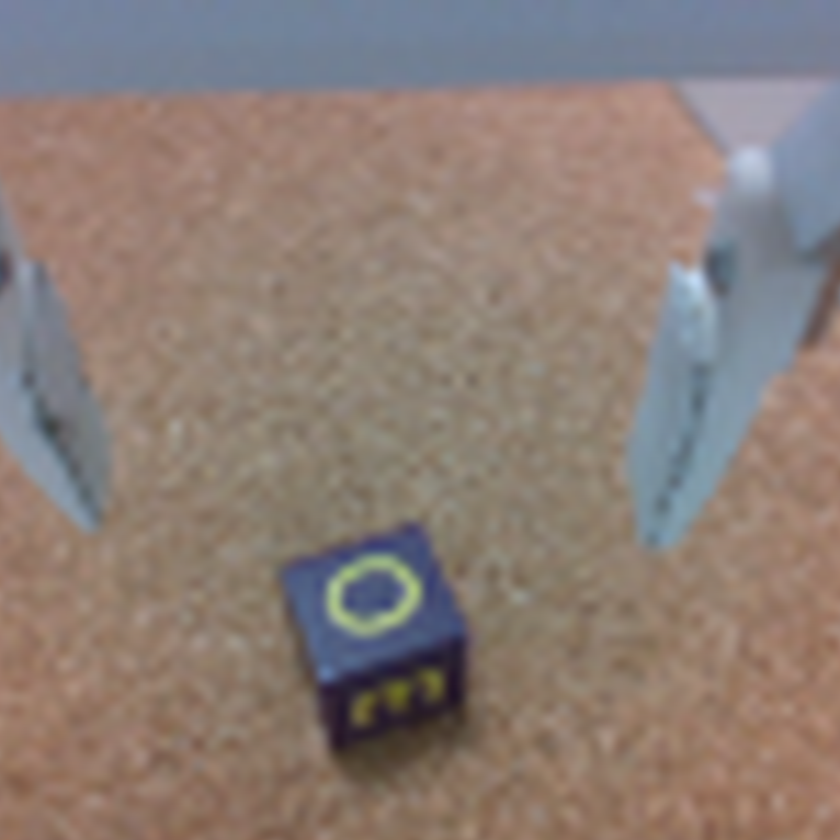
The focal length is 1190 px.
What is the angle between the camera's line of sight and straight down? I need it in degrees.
39

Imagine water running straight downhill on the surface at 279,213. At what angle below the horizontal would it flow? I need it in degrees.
0

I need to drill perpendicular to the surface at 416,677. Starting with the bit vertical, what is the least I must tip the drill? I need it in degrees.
88

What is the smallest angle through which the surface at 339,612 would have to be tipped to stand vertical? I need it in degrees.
88

